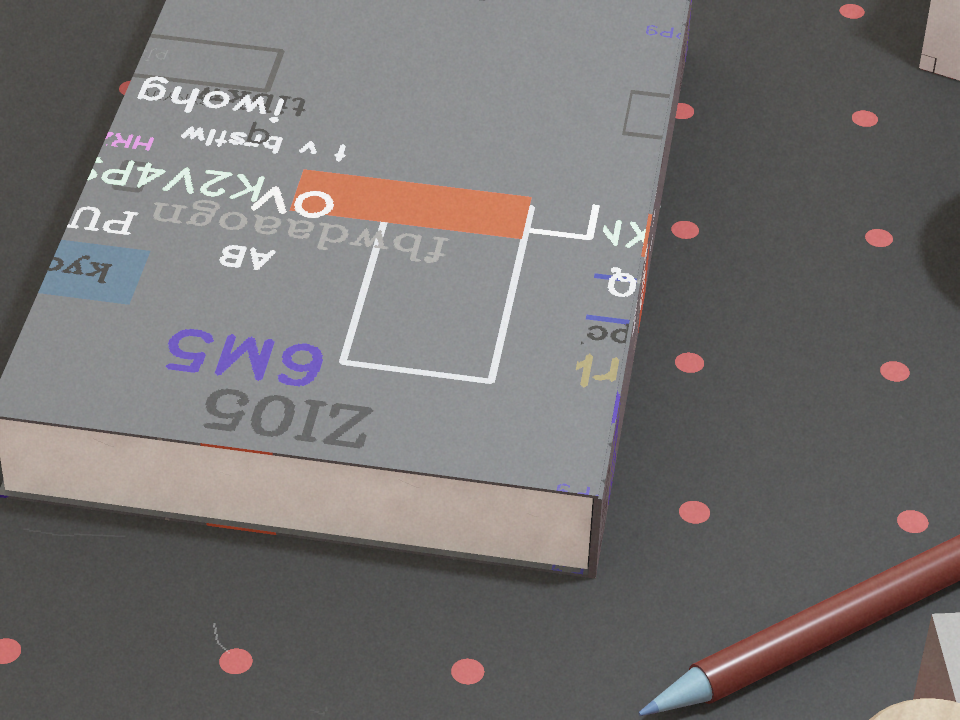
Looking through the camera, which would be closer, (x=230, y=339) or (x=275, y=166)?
(x=230, y=339)

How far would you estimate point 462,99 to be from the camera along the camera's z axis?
747mm

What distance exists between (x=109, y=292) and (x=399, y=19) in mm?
148

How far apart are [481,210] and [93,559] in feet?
0.49

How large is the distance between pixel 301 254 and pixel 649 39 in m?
0.14

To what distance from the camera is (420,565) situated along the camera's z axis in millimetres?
653

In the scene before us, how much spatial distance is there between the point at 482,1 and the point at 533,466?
201 mm

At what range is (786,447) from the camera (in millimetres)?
688

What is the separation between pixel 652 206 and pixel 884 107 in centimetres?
12.1

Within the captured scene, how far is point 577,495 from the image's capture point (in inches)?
24.86

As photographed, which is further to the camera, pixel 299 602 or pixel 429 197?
pixel 429 197

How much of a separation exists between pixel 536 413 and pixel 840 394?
10.0cm

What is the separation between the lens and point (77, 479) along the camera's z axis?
661mm

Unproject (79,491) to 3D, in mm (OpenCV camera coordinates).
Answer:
(-105, 35, 664)

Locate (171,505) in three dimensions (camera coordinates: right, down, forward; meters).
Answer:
(-0.081, 0.038, 0.662)

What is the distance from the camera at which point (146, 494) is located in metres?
0.66

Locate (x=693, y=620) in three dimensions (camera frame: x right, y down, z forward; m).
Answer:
(0.054, 0.066, 0.642)

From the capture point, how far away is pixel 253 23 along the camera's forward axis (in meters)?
0.77

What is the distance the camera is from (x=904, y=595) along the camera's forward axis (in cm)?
63.9

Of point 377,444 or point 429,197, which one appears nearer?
point 377,444

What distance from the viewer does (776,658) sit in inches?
24.53
